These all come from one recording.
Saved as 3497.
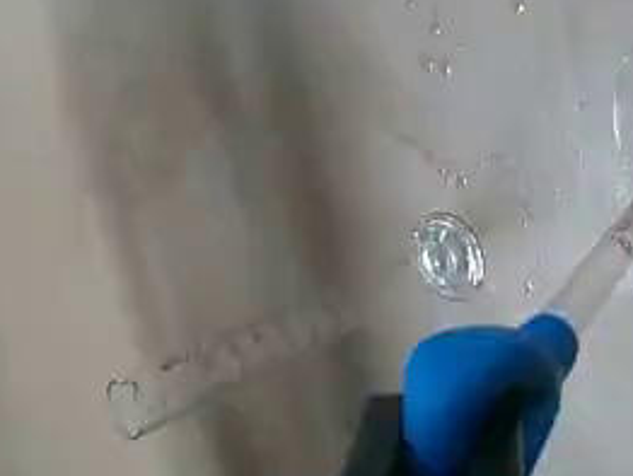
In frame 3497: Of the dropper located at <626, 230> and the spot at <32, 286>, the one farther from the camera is the spot at <32, 286>.
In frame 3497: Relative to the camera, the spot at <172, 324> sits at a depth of thirty-six inches.
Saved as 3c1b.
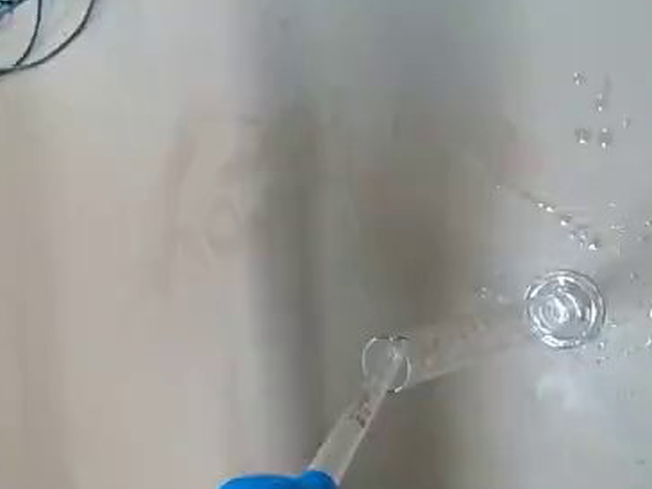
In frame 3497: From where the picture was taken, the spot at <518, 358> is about six inches away.
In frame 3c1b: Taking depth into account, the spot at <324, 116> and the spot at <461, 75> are six inches apart.
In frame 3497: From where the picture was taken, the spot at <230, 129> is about thirty inches away.
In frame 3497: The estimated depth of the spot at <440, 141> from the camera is twenty-four inches.
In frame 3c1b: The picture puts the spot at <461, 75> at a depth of twenty-three inches.
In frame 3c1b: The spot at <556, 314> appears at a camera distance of twenty-one inches.
